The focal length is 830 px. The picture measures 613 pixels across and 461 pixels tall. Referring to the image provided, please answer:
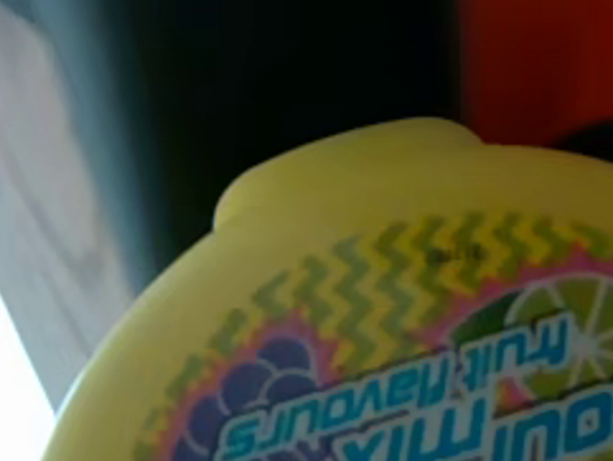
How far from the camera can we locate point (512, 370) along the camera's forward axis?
0.062 meters

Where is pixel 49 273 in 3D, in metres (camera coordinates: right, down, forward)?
(-0.109, 0.020, 0.388)

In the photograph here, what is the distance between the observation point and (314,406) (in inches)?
2.53

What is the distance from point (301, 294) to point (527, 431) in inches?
0.85

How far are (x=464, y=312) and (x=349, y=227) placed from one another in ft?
0.040

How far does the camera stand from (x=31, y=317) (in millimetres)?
451

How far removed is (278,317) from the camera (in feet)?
0.224

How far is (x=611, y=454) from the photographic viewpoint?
2.24 inches

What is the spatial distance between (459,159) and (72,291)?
330 millimetres

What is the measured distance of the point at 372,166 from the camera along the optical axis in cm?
7.3

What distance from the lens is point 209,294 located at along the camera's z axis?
2.79 inches

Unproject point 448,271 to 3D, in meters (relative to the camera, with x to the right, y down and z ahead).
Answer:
(0.012, 0.003, 0.066)

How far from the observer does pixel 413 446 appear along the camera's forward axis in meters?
0.061

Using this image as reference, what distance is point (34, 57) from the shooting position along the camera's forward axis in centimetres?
27.6

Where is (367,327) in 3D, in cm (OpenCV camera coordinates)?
(0.5, 0.8, 6.6)
